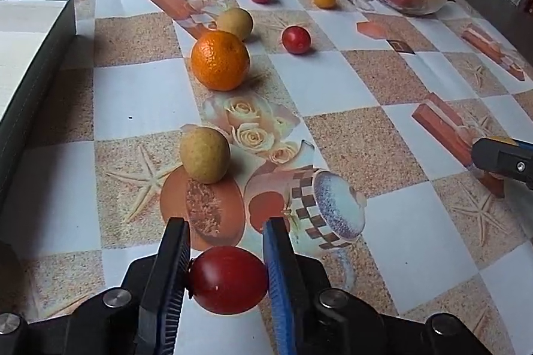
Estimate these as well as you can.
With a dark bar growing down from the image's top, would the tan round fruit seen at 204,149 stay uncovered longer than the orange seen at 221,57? Yes.
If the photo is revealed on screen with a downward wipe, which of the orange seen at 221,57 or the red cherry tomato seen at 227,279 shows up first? The orange.
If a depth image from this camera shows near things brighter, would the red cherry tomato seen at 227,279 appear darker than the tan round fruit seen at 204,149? No.
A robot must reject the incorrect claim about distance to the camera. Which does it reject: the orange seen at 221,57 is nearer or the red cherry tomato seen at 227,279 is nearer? The orange is nearer.
